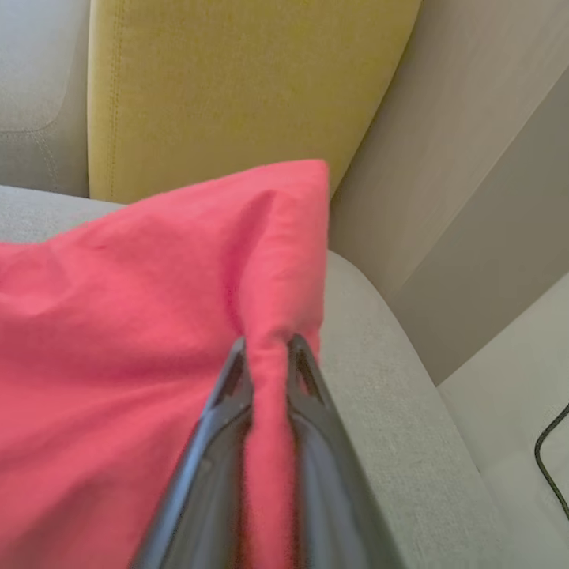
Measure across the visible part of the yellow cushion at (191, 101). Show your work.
Real span ≈ 31.2 cm
Endpoints: (88, 101), (379, 101)
Span in pixels = 379 - 88 = 291 px
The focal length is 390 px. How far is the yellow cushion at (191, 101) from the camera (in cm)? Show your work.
Distance = focal length · real span / span in pixels = 390 · 31.2 / 291 = 41.8 cm
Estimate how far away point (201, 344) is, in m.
0.10
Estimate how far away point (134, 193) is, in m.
0.45
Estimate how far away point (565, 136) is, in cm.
32.4
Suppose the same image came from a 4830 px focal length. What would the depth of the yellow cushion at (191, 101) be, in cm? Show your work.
Distance = focal length · real span / span in pixels = 4830 · 31.2 / 291 = 517.9 cm
